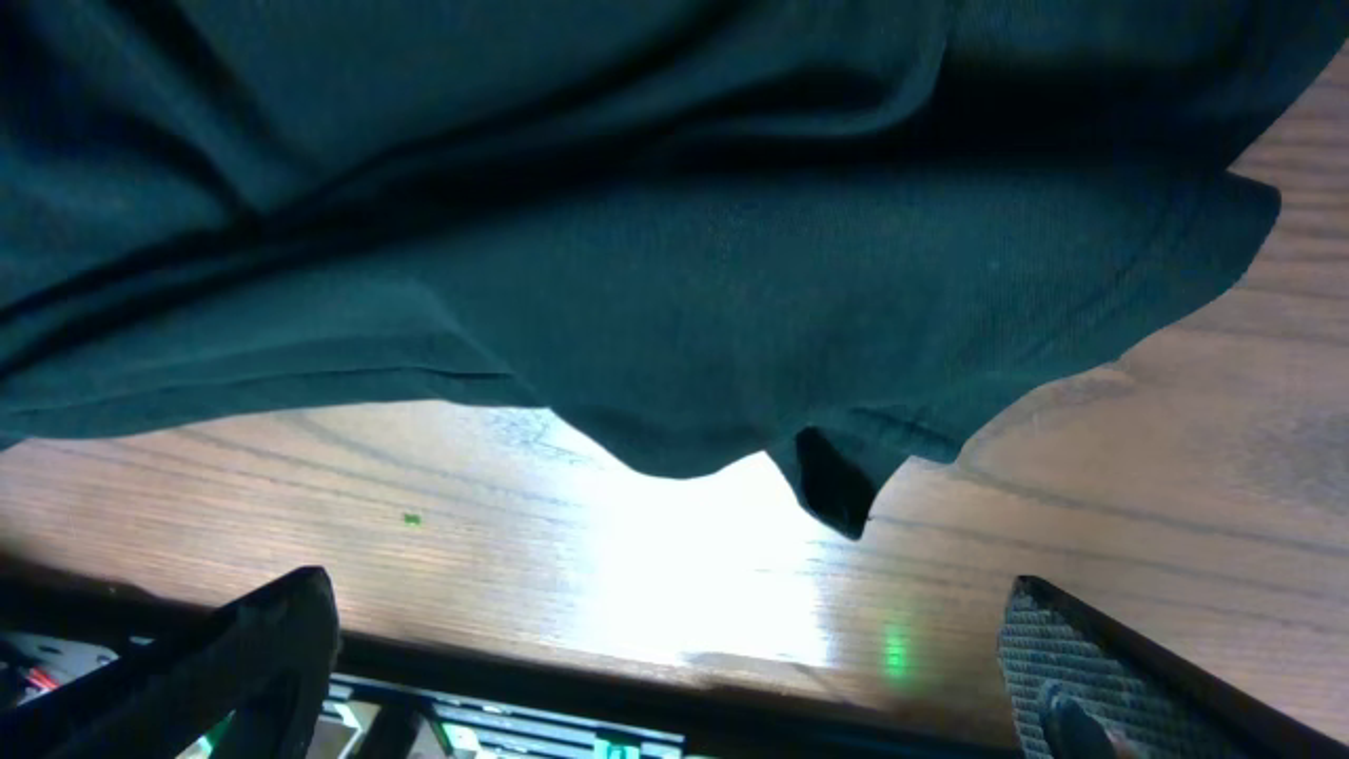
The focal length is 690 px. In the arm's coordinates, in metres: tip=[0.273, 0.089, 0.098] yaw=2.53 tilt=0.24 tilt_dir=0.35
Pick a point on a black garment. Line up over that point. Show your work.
Black garment: pixel (743, 228)
Going straight down, the gripper lands at: (723, 293)
Error right in the picture ≈ 0.004 m
Error up in the picture ≈ 0.017 m
Picture right, in the arm's axes = (cos(yaw), sin(yaw)) = (cos(2.53), sin(2.53)) = (-0.819, 0.574)
Picture up, in the arm's axes = (-sin(yaw), cos(yaw)) = (-0.574, -0.819)
Move = error right × picture right + error up × picture up = 0.004 × (-0.819, 0.574) + 0.017 × (-0.574, -0.819) = (-0.013, -0.012) m
New position = tip + move = (0.273, 0.089) + (-0.013, -0.012) = (0.260, 0.077) m
Distance to move = √((-0.013)² + (-0.012)²) = 0.018 m
Lined up to begin with (within 0.02 m)? 0.018 < 0.02, so yes
